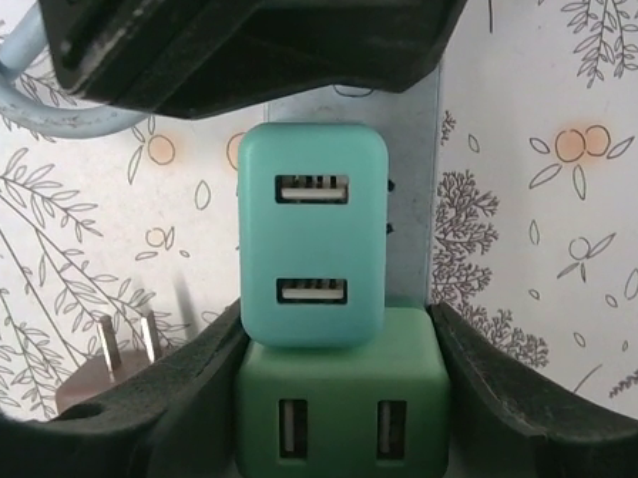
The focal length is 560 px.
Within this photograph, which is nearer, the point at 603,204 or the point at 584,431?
the point at 584,431

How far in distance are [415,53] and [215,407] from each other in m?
0.075

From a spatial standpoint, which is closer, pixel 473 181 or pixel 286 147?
pixel 286 147

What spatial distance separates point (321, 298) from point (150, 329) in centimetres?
9.4

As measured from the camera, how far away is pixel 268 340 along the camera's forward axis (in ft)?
0.339

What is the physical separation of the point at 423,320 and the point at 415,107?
4.9 centimetres

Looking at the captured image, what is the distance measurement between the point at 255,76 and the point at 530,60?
0.102m

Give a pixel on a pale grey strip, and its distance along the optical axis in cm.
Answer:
(417,256), 13.9 cm

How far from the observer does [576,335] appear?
0.565 feet

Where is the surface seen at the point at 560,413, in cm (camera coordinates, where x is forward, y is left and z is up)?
(7.3, -3.2, -2.3)

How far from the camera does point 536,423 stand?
0.068 meters

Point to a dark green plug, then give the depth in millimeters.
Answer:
(341,416), 101 millimeters

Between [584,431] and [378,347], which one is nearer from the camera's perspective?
[584,431]

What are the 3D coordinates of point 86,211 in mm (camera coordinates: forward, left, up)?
(174, 70, 8)

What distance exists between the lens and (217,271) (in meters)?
0.175

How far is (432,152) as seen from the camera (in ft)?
0.435

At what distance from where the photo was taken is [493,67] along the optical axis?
15.8cm

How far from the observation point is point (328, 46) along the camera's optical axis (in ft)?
0.323

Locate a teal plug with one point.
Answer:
[314, 235]

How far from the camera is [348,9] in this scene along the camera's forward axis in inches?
3.51
